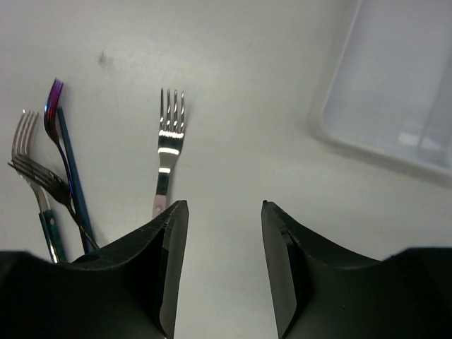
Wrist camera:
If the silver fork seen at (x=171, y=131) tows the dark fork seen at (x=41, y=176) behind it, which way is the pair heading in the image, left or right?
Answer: right
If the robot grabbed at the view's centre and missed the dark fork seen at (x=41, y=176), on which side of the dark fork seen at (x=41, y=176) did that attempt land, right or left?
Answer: right
